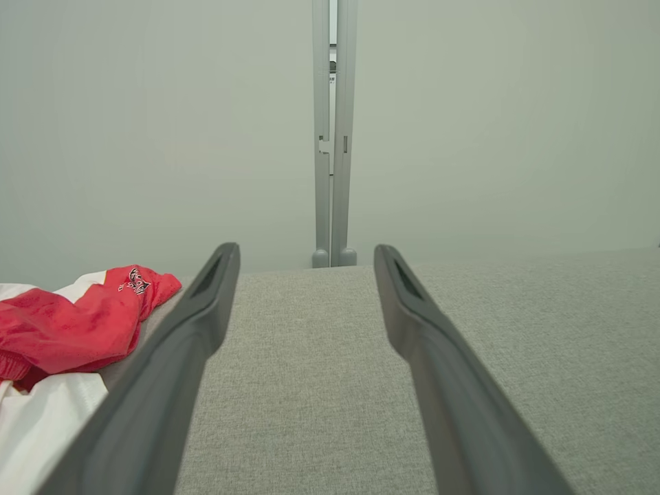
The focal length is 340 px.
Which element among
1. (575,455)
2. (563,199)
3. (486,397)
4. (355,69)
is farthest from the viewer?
(563,199)

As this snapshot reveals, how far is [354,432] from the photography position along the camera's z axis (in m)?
0.242

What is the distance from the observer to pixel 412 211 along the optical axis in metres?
0.808

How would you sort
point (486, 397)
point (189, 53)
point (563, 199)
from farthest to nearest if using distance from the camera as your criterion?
point (563, 199) > point (189, 53) > point (486, 397)

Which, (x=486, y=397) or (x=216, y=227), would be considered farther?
(x=216, y=227)

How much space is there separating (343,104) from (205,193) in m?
0.343

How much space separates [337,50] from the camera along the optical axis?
0.634 meters

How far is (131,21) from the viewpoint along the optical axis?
1.770 feet

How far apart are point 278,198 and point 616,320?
0.581m

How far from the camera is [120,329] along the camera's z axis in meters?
0.288

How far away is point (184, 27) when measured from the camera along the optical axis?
0.563 metres

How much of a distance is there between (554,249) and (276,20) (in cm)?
87.8

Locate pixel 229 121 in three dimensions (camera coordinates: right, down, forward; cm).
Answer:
(-20.1, -25.4, 64.7)

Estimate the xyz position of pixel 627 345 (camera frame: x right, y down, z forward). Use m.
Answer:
(0.278, 0.092, 0.332)

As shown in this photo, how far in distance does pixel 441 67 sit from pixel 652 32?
49.6 cm

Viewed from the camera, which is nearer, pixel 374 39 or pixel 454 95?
pixel 374 39

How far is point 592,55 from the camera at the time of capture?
73.2cm

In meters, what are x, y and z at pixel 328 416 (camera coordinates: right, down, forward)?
(-0.001, 0.125, 0.253)

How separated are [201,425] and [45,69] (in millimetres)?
692

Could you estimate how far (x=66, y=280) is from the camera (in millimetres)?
708

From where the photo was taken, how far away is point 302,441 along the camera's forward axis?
0.771 ft

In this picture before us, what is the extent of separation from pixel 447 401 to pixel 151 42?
2.381 feet

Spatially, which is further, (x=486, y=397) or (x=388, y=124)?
(x=388, y=124)
